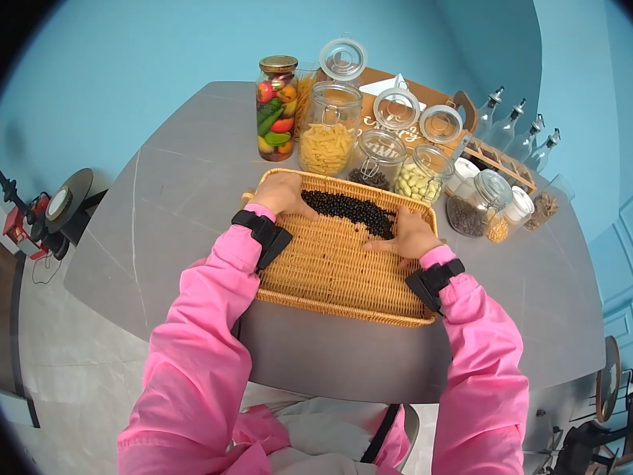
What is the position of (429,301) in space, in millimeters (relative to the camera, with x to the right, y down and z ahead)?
(171, 97, 331)

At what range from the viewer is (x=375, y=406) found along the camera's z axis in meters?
0.456

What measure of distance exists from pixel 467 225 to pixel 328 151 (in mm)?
364

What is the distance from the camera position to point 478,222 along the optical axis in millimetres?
506

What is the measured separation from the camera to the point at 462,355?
23.7 centimetres

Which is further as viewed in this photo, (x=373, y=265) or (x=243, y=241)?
(x=373, y=265)

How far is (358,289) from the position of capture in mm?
399

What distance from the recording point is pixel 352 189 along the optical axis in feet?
1.548

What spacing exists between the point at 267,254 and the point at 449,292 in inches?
10.23

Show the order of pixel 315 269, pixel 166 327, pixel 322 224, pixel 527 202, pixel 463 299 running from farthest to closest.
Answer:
pixel 527 202 → pixel 322 224 → pixel 315 269 → pixel 463 299 → pixel 166 327

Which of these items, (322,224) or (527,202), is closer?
(322,224)

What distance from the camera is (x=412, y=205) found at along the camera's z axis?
46.4 centimetres

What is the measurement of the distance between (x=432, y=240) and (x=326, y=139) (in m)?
0.291

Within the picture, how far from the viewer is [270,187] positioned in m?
0.349

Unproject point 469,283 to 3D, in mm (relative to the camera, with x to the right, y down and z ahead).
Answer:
(201, 58, 270)

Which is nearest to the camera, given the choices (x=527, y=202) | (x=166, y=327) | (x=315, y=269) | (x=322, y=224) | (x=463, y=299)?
(x=166, y=327)

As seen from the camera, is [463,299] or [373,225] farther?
[373,225]

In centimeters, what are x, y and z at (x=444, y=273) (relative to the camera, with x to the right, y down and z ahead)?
(16.6, 4.5, 28.3)

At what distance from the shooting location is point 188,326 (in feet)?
0.792

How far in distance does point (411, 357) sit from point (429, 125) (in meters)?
0.460

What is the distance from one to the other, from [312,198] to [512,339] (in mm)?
418

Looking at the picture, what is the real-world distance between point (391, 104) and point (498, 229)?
39.8cm

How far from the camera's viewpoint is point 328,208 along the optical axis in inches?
18.35
